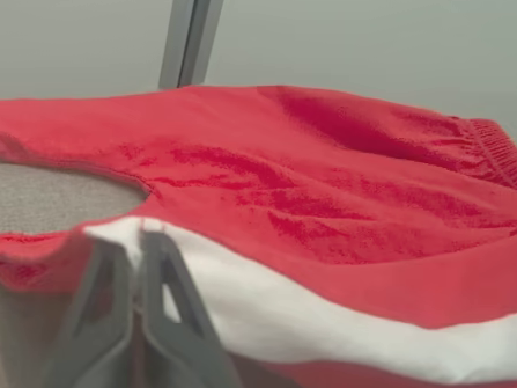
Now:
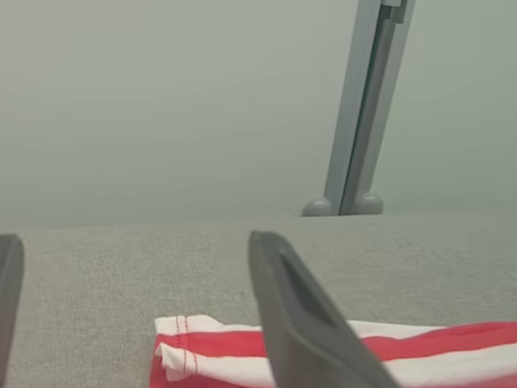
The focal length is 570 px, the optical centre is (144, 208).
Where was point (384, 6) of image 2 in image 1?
out of view
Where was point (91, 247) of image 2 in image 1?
out of view
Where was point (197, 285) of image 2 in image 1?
[6, 183]
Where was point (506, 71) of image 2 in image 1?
out of view
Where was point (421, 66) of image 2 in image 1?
out of view
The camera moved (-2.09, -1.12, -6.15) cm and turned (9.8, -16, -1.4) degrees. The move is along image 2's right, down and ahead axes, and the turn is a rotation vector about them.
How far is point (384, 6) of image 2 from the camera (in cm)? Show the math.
Match in image 1: out of view, so can't triangulate
Depth ≈ 66.6 cm
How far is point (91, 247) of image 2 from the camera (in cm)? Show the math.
Match in image 1: out of view, so can't triangulate
Depth ≈ 41.3 cm
